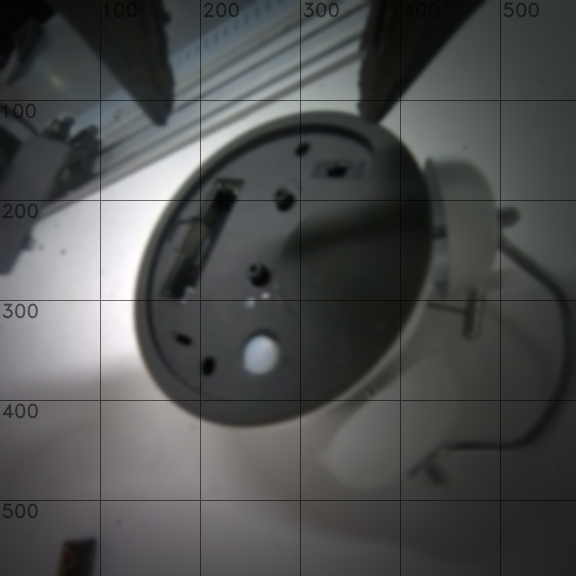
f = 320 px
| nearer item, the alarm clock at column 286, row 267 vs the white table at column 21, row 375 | alarm clock |
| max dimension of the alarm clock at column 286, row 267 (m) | 0.170 |
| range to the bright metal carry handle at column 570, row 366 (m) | 0.110 |
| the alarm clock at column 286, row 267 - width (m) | 0.087 |
